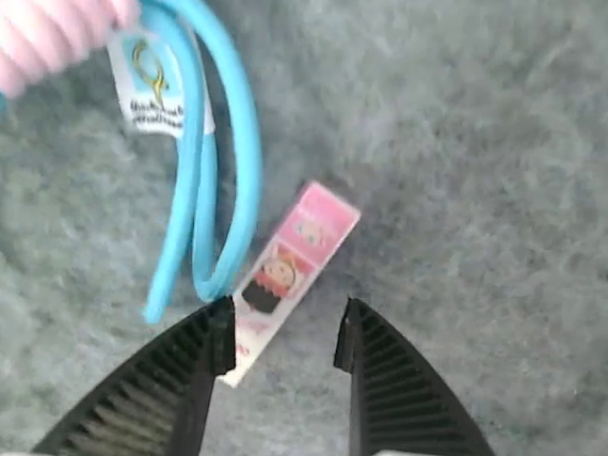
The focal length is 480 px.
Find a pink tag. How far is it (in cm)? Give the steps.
Location: (320, 221)
Edges: (252, 269), (299, 302)
Size in the image = √((299 − 252)² + (302 − 269)²) = 57 px
Actual size ≈ 1.5 cm
Distance = focal length × actual size / size in the image = 480 × 1.5 / 57 = 12.6 cm
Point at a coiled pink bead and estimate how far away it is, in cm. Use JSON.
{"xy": [43, 27], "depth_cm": 9.7}
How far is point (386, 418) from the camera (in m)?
0.09
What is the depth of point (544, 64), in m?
0.13
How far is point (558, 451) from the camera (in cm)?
14.5
